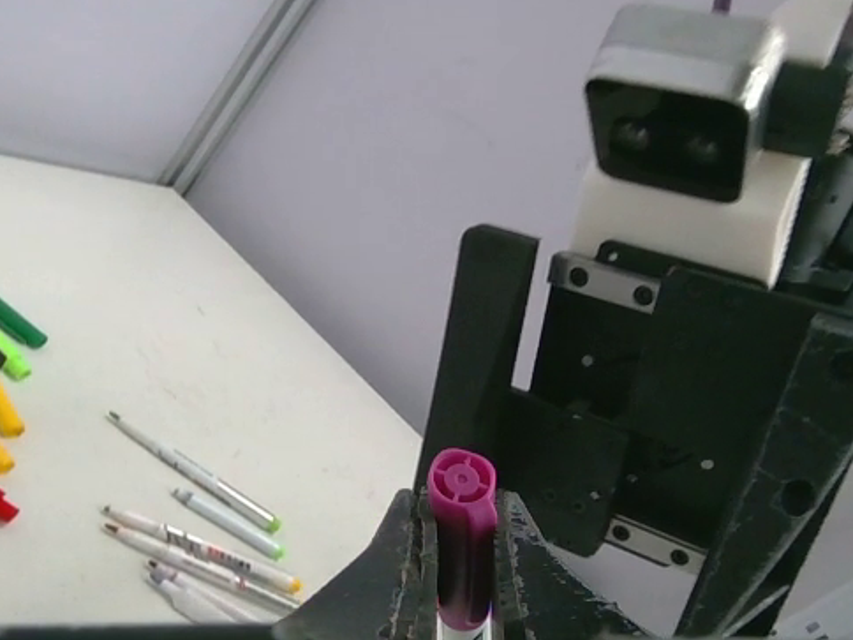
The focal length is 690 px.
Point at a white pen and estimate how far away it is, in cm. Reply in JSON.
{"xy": [200, 549], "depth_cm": 41.9}
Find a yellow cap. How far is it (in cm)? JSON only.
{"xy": [0, 409], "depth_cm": 38.6}
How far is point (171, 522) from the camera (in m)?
0.43
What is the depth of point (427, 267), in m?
0.80
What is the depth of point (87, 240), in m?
0.60
